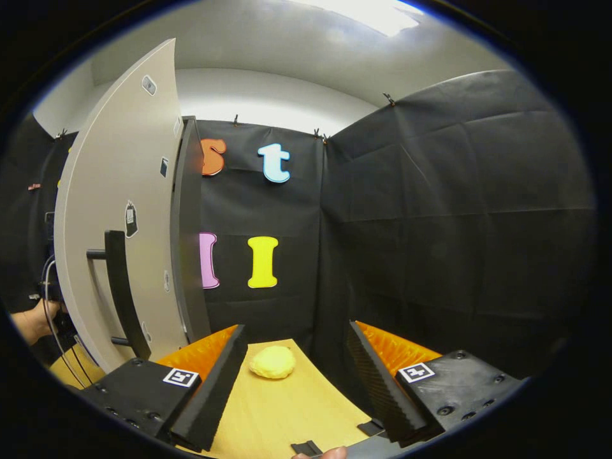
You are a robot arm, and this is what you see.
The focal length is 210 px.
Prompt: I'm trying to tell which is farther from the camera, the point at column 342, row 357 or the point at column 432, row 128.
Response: The point at column 342, row 357

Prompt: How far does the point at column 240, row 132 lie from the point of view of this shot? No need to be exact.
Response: Approximately 905 mm

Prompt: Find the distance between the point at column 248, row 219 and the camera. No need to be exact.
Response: Approximately 911 mm

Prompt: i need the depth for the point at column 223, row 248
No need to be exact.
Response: Approximately 853 mm

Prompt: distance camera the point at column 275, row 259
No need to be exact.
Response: Approximately 966 mm

